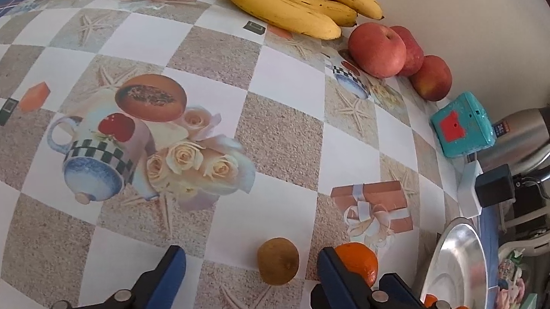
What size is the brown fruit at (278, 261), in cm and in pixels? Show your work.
Physical span ~ 2.3 cm
Opposite edges: (258, 266), (299, 256)
Span in pixels = sqrt((299 - 258)**2 + (266 - 256)**2) = 42 px
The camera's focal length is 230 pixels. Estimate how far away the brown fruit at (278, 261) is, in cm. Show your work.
Depth = focal length * physical span / span in pixels = 230 * 2.3 / 42 = 12.6 cm
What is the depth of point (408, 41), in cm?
22.3
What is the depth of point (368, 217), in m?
0.170
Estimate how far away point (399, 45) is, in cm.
19.3
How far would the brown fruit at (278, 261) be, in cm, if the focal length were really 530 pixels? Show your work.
Depth = focal length * physical span / span in pixels = 530 * 2.3 / 42 = 29.0 cm
